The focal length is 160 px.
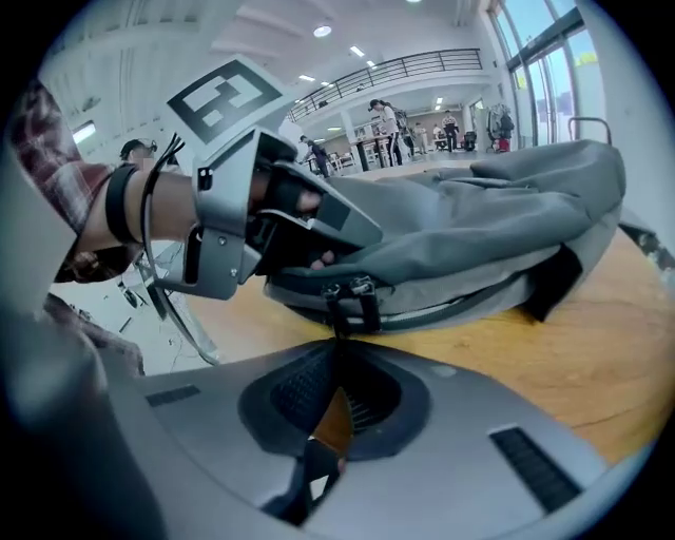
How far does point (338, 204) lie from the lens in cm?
11.9

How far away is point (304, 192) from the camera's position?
0.11 m

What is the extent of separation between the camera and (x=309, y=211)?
0.378 feet
